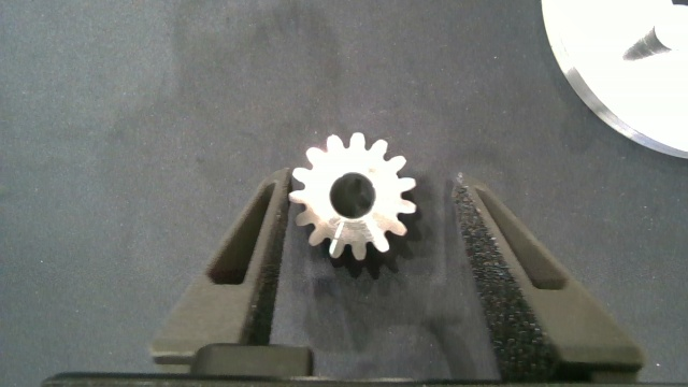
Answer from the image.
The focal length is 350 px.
| lens-to-pixel (636, 143) distance (inches) | 5.5 |
| distance camera to pixel (521, 317) (inches) | 3.0 |
| distance from camera to pixel (111, 316) (inches) | 5.4 |
| pixel (366, 330) range from camera (inches) | 5.4 |
| distance between pixel (673, 290) and pixel (366, 330) (inches) | 4.9 |
| range to pixel (116, 123) (inches) | 5.5 |
| distance from camera to pixel (673, 290) (inches) | 5.5 |
